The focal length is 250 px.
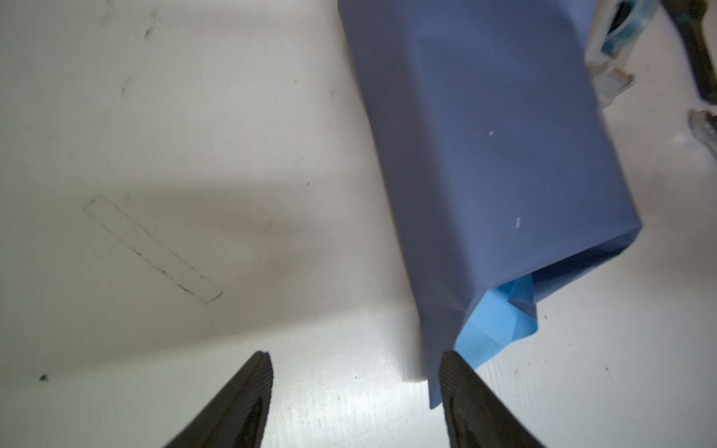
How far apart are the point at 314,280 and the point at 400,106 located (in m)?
0.119

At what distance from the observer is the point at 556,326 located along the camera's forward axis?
0.222m

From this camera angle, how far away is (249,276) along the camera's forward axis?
0.164 meters

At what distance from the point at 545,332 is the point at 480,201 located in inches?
6.68

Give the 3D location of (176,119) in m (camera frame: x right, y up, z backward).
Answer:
(-0.122, 0.066, -0.167)

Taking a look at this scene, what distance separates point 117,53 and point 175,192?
3.75 inches

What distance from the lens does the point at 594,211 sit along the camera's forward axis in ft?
0.481

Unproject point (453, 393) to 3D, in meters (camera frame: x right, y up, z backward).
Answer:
(0.031, -0.052, -0.081)

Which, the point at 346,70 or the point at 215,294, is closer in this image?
the point at 215,294

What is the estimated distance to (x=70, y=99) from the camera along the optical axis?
15.4 centimetres

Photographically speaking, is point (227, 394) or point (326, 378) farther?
point (326, 378)

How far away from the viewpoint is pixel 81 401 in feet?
0.441

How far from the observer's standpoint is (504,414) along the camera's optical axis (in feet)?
0.208

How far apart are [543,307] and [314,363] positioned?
0.203m

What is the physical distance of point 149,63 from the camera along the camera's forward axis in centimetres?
16.8

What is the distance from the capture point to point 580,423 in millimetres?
214
